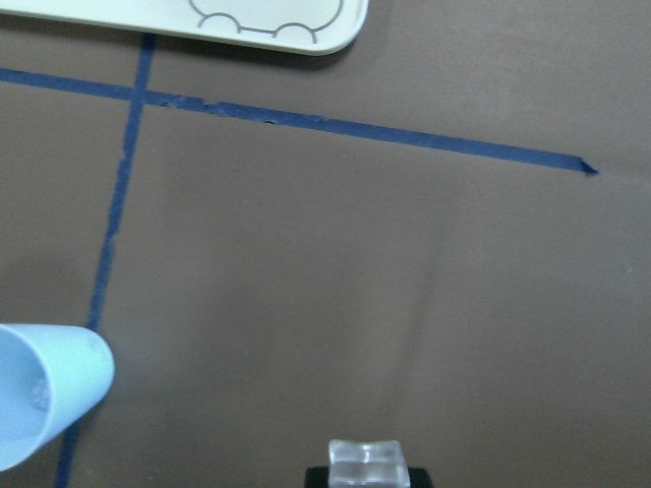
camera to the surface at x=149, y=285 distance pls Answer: About 32.3 cm
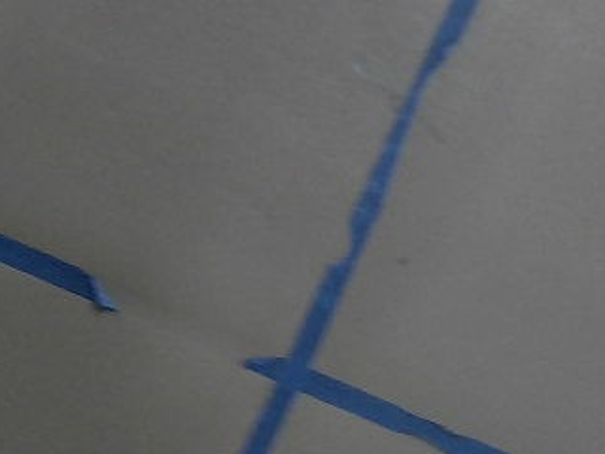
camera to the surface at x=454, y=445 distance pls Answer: About 34.5 cm
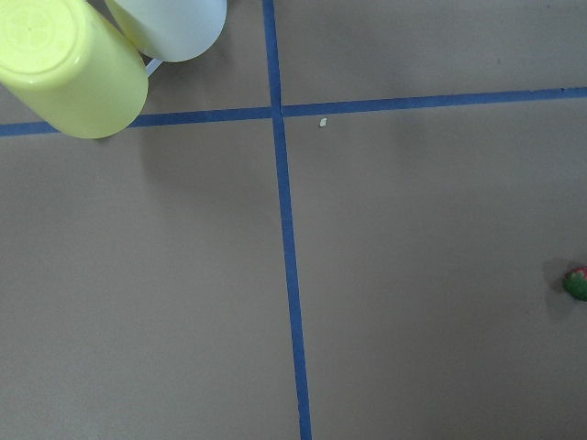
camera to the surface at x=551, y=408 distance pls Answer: About 39.2 cm
